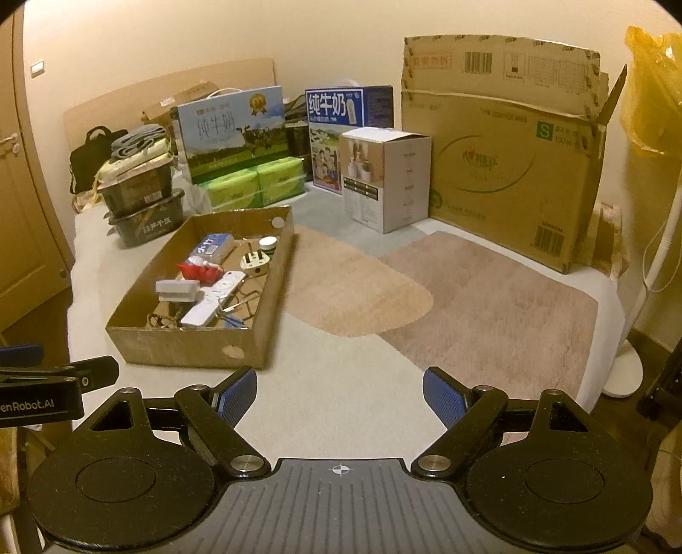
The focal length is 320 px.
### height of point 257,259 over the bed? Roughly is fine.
2 cm.

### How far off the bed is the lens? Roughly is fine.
29 cm.

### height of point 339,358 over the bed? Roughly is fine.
0 cm.

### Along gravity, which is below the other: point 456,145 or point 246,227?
Point 246,227.

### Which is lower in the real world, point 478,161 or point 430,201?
Point 430,201.

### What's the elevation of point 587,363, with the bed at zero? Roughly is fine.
0 cm.

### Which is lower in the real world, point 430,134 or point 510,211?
Point 510,211.

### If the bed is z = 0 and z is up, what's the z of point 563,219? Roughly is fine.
10 cm.

